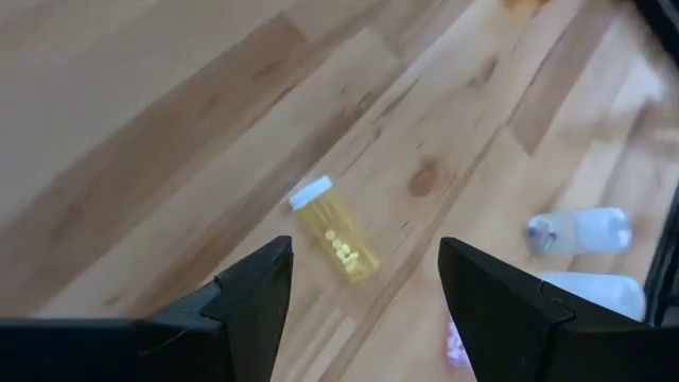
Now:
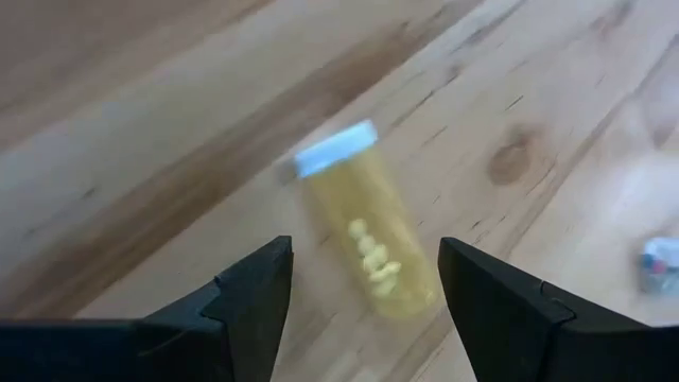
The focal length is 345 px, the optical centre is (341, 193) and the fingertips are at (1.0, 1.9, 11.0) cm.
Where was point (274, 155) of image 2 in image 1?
[275, 201]
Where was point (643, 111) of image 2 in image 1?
[515, 132]
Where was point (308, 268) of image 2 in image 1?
[304, 261]
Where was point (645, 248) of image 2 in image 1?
[529, 224]
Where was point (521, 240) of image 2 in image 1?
[438, 229]
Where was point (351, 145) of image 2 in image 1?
[319, 189]
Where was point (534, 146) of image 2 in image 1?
[438, 168]
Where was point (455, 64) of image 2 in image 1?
[378, 128]
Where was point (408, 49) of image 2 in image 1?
[347, 124]
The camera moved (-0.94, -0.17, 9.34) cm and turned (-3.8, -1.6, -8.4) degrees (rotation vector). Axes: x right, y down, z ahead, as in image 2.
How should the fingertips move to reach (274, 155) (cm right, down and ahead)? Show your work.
Match in image 1: (275, 201)
Lens distortion: small
Corrected for the turn = (275, 201) rotated by (3.8, 1.6, 8.4) degrees = (286, 169)
Shift in y = 169 - 155 = 14 px
Pixels from centre = 169 - 193 = -24 px
Depth = (focal length * move down - pixels from centre * move ahead) / shift = (345 * (-0.17) - (-24) * 9.34) / 14 = (-58.65 - (-224.16)) / 14 = 165.51 / 14 = 11.8 cm
Right of the camera = (x - centre x) * depth / focal length = (274 - 341) * 11.8 / 345 = -2.3 cm
Down from the camera = (y - centre y) * depth / focal length = (155 - 193) * 11.8 / 345 = -1.3 cm
Offset = (right, down, depth) - fingertips = (-2.3, -1.3, 11.8) - (1.0, 1.9, 11.0) = (-3.3, -3.2, 0.8) cm
Between the fingers? no
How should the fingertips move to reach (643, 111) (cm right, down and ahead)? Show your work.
Match in image 1: (515, 132)
Lens distortion: small
Corrected for the turn = (515, 132) rotated by (3.8, 1.6, 8.4) degrees = (538, 135)
Shift in x = 538 - 643 = -105 px
Pixels from centre = 538 - 341 = 197 px
Depth = (focal length * move right - pixels from centre * move ahead) / shift = (345 * (-0.94) - 197 * 9.34) / (-105) = (-324.3 - 1839.98) / (-105) = -2164.28 / (-105) = 20.6 cm
Right of the camera ≈ 18.3 cm
Down from the camera ≈ -5.0 cm
Offset = (right, down, depth) - fingertips = (18.3, -5.0, 20.6) - (1.0, 1.9, 11.0) = (17.3, -6.9, 9.6) cm
Between the fingers? no
